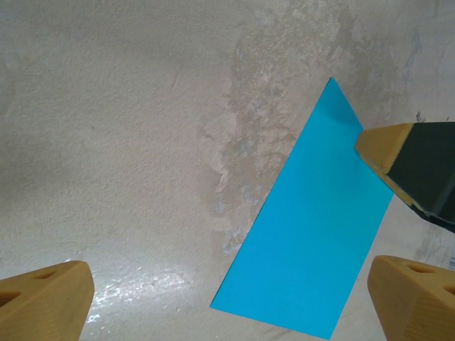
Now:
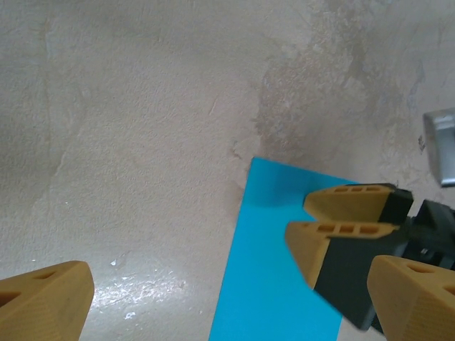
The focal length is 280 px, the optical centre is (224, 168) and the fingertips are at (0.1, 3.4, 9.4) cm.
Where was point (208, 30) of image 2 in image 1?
out of view
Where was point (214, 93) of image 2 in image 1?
[176, 65]
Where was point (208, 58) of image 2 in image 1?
[167, 24]
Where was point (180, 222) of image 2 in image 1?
[146, 213]
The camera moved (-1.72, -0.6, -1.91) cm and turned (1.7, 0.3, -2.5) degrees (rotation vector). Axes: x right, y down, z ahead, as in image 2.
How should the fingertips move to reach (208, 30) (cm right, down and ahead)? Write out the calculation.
Same point in image 1: out of view, so can't triangulate
Depth ~ 15.5 cm
Right of the camera = (x - centre x) * depth / focal length = (208 - 224) * 15.5 / 280 = -0.9 cm
Down from the camera = (y - centre y) * depth / focal length = (30 - 168) * 15.5 / 280 = -7.6 cm
Offset = (right, down, depth) - fingertips = (-0.9, -7.6, 15.5) - (0.1, 3.4, 9.4) = (-1.0, -11.0, 6.1) cm
Between the fingers? no
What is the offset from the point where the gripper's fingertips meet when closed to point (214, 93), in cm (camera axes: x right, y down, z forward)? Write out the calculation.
Same point in image 1: (176, 65)
Lens distortion: small
Corrected for the turn = (176, 65) rotated by (-1.7, -0.3, 2.5) degrees = (179, 72)
Disparity in x = 179 - 214 = -35 px
Pixels from centre = 179 - 224 = -45 px
Depth = (focal length * move right - pixels from centre * move ahead) / disparity = (280 * (-1.72) - (-45) * (-1.91)) / (-35) = (-481.6 - 85.95) / (-35) = -567.55 / (-35) = 16.2 cm
Right of the camera = (x - centre x) * depth / focal length = (214 - 224) * 16.2 / 280 = -0.6 cm
Down from the camera = (y - centre y) * depth / focal length = (93 - 168) * 16.2 / 280 = -4.3 cm
Offset = (right, down, depth) - fingertips = (-0.6, -4.3, 16.2) - (0.1, 3.4, 9.4) = (-0.7, -7.7, 6.8) cm
Between the fingers? no
